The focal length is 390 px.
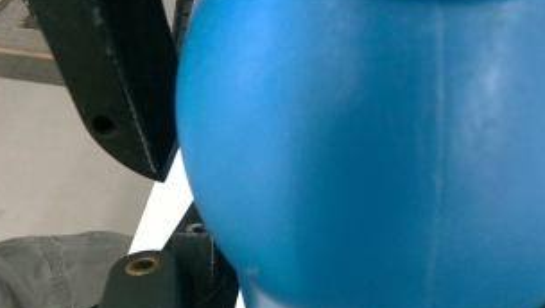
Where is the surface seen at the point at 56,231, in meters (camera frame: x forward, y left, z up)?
(1.054, 0.568, -0.207)

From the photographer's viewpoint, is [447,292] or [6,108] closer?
[447,292]

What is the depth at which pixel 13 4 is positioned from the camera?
5.258 feet

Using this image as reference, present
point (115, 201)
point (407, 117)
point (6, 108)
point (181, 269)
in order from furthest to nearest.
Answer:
1. point (6, 108)
2. point (115, 201)
3. point (181, 269)
4. point (407, 117)

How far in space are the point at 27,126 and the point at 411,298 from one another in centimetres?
145.3

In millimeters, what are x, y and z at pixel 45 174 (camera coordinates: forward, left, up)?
(1162, 651, -61)

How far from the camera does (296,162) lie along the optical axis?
0.05 metres

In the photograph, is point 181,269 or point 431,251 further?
point 181,269

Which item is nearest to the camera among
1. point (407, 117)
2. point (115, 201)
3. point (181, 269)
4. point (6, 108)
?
point (407, 117)

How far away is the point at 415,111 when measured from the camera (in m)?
0.04

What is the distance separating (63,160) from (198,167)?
128.0 cm

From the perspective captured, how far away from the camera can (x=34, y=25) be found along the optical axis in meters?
1.51

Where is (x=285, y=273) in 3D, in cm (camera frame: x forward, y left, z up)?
(5.5, -0.2, -1.7)

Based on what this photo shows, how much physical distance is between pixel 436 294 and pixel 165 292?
44 millimetres

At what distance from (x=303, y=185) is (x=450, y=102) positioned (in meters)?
0.02

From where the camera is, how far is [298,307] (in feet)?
0.19

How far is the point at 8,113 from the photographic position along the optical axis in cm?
130.7

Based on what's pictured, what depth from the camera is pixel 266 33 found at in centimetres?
4.9

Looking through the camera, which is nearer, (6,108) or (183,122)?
(183,122)

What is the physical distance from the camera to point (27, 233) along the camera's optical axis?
1.05 meters

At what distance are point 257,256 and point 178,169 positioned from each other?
0.29 metres

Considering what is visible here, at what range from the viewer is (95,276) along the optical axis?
1.286ft

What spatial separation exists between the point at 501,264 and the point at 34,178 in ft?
4.31
